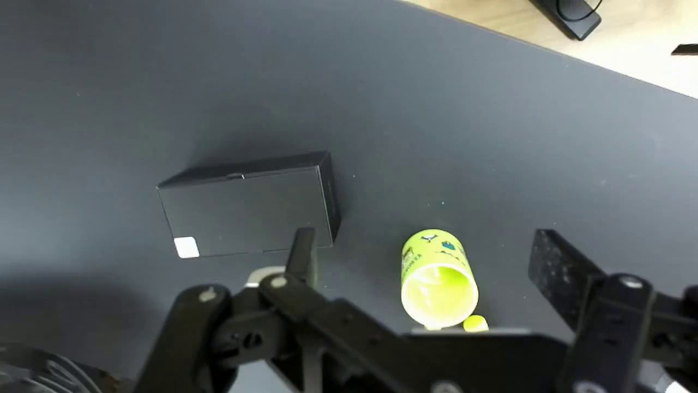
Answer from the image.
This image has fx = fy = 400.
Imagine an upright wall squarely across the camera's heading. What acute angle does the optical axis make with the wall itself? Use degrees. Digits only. 21
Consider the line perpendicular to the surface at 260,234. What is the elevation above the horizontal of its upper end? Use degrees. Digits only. 88
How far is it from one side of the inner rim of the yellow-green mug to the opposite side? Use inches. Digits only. 3.1
